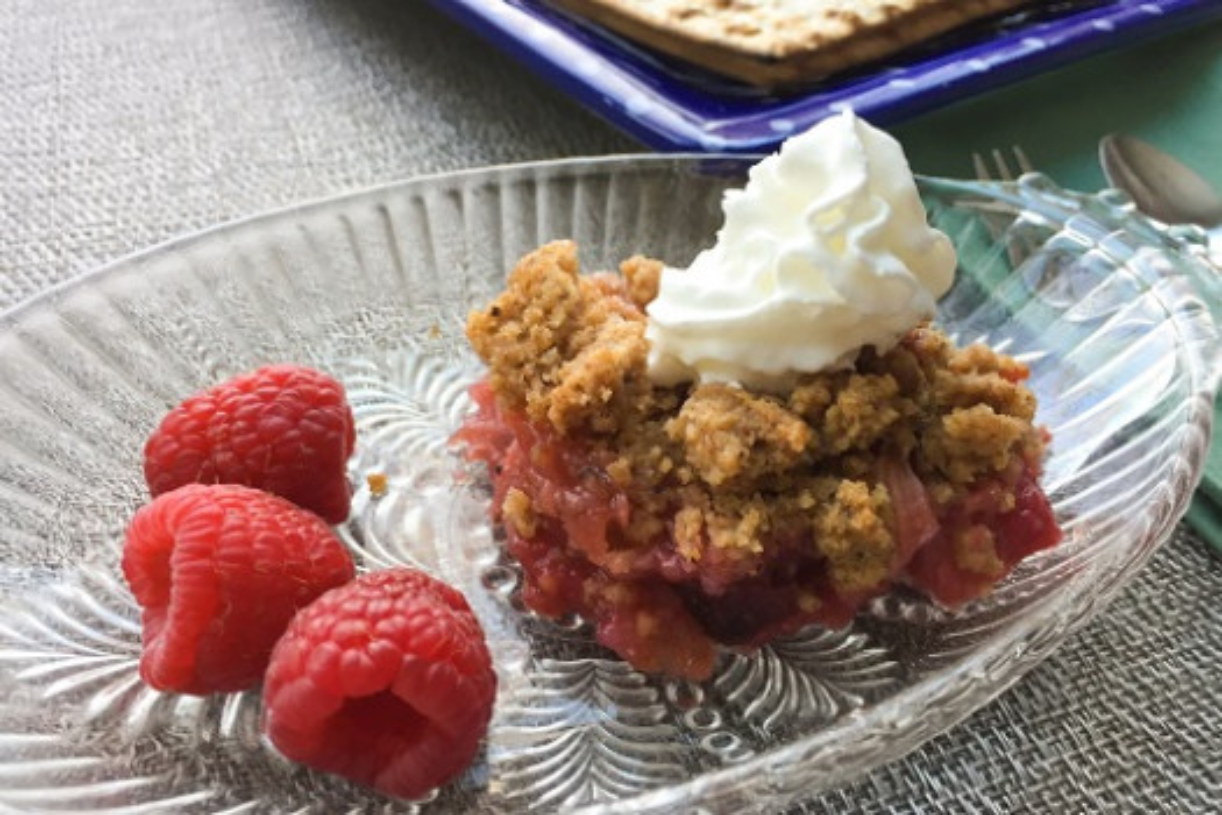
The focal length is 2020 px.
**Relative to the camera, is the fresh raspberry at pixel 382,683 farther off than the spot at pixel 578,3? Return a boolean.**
false

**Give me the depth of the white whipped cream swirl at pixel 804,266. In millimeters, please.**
204 mm

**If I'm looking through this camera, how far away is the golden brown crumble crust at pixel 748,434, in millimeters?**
200 mm

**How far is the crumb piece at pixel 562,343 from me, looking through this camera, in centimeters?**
21.4 cm

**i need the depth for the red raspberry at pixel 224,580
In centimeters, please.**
19.7 cm

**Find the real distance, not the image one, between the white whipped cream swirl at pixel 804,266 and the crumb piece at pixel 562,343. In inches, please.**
1.1 in

